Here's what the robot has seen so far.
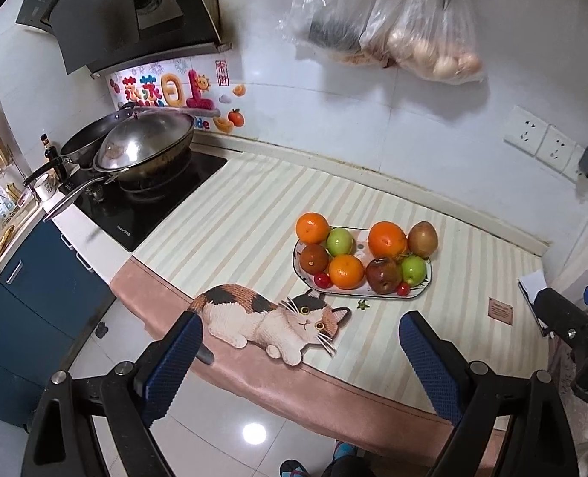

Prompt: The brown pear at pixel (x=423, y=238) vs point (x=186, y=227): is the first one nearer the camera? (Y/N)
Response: Y.

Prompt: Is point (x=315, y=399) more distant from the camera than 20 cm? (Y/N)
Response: Y.

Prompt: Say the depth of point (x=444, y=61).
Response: 30.2 cm.

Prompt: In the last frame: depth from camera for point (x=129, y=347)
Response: 110.0 cm.

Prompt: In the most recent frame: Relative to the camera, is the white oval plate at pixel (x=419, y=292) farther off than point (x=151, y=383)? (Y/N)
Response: Y.

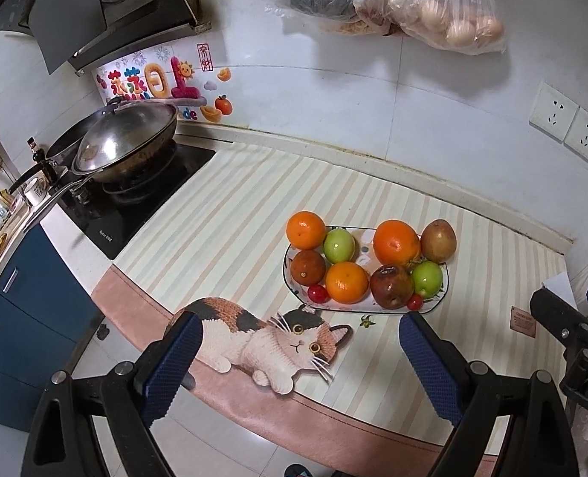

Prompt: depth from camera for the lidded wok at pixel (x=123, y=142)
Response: 46.1 cm.

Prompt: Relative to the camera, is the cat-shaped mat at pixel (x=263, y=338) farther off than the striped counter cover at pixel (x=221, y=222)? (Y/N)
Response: N.

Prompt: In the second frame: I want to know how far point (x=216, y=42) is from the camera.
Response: 46.8 cm.

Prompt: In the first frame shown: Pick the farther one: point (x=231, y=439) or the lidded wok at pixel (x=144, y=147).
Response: Point (x=231, y=439).

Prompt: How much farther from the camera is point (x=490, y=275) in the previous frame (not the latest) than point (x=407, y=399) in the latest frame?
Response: 17.9 cm.

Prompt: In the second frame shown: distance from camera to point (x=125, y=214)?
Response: 55.5 cm.

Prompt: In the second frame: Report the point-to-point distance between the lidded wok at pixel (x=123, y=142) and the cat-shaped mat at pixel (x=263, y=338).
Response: 50.1 cm.

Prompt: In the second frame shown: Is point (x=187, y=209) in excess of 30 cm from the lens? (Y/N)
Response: Y.

